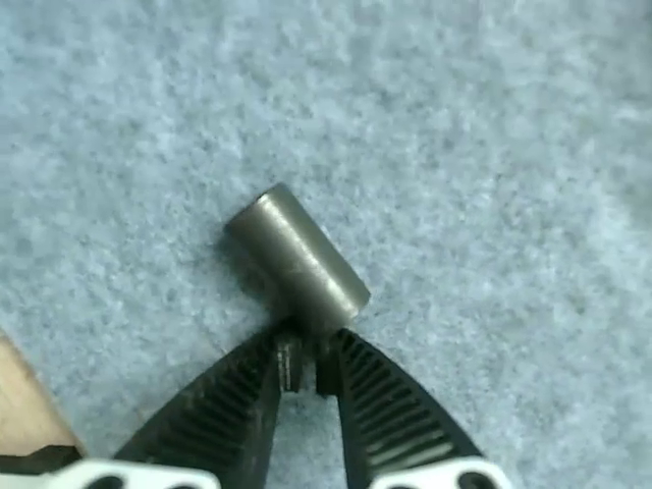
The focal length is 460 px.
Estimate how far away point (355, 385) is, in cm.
10.0
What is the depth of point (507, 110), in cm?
10.8
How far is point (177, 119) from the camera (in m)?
0.109
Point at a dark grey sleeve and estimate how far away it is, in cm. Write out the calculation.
Position in the image: (295, 260)
Opposite edges: (251, 203), (349, 322)
Size in the image = √((349 - 251)² + (322 - 203)²) = 154 px
Real size ≈ 3.4 cm
Distance = focal length × real size / size in the image = 460 × 3.4 / 154 = 10.2 cm
